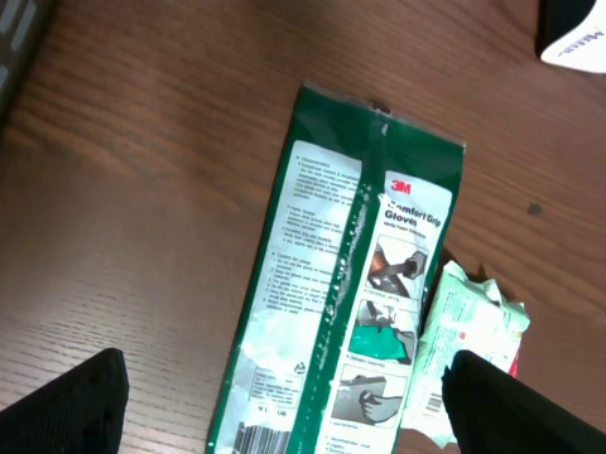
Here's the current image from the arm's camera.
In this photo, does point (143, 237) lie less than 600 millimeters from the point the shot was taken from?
Yes

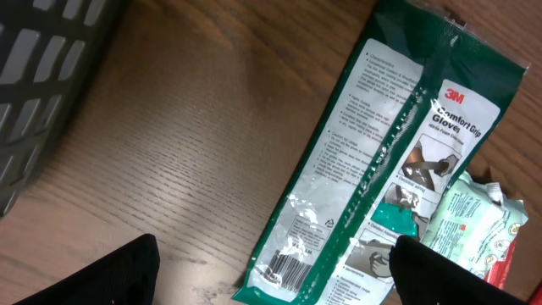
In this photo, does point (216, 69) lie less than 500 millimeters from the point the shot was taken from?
Yes

